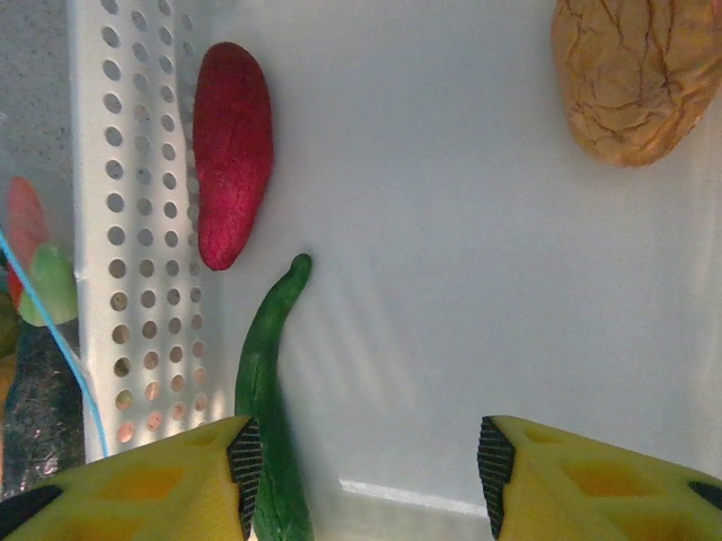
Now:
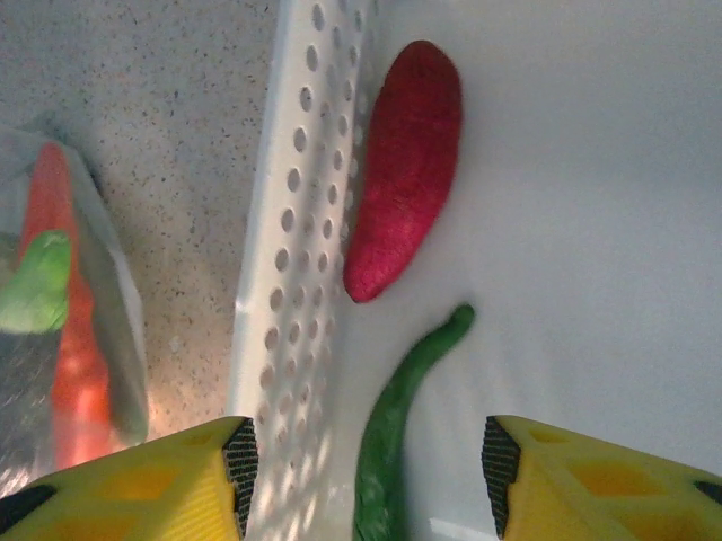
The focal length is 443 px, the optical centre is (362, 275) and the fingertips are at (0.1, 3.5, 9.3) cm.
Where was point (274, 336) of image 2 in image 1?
[122, 300]
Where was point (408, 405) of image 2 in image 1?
[275, 349]
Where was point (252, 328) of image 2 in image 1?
[93, 294]
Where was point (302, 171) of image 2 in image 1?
[124, 162]
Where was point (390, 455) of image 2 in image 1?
[259, 395]
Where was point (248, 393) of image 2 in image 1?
[100, 348]
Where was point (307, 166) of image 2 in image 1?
[128, 157]
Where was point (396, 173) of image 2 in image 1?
[212, 152]
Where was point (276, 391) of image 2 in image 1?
[137, 348]
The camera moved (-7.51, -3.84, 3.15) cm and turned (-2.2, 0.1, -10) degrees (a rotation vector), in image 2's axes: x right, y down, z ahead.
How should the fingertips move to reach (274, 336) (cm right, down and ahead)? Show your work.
In image 1: (122, 300)
Lens distortion: small
With the camera's turn undone = (122, 300) rotated by (2.2, -0.1, 10) degrees = (122, 241)
Shift in x = 122 - 274 = -152 px
Pixels from centre = 122 - 362 = -240 px
Depth = (focal length * move right - pixels from centre * move ahead) / shift = (443 * (-7.51) - (-240) * 3.15) / (-152) = (-3326.93 - (-756)) / (-152) = -2570.93 / (-152) = 16.9 cm
Right of the camera = (x - centre x) * depth / focal length = (274 - 362) * 16.9 / 443 = -3.4 cm
Down from the camera = (y - centre y) * depth / focal length = (336 - 275) * 16.9 / 443 = 2.3 cm
Offset = (right, down, depth) - fingertips = (-3.4, 2.3, 16.9) - (0.1, 3.5, 9.3) = (-3.5, -1.2, 7.6) cm
Between the fingers? no
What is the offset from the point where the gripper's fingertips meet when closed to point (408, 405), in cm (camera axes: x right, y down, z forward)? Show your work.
In image 1: (275, 349)
Lens distortion: small
With the camera's turn undone = (275, 349) rotated by (2.2, -0.1, 10) degrees = (265, 316)
Shift in x = 265 - 408 = -143 px
Pixels from centre = 265 - 362 = -97 px
Depth = (focal length * move right - pixels from centre * move ahead) / shift = (443 * (-7.51) - (-97) * 3.15) / (-143) = (-3326.93 - (-305.55)) / (-143) = -3021.38 / (-143) = 21.1 cm
Right of the camera = (x - centre x) * depth / focal length = (408 - 362) * 21.1 / 443 = 2.2 cm
Down from the camera = (y - centre y) * depth / focal length = (405 - 275) * 21.1 / 443 = 6.2 cm
Offset = (right, down, depth) - fingertips = (2.2, 6.2, 21.1) - (0.1, 3.5, 9.3) = (2.1, 2.7, 11.8) cm
Between the fingers? no
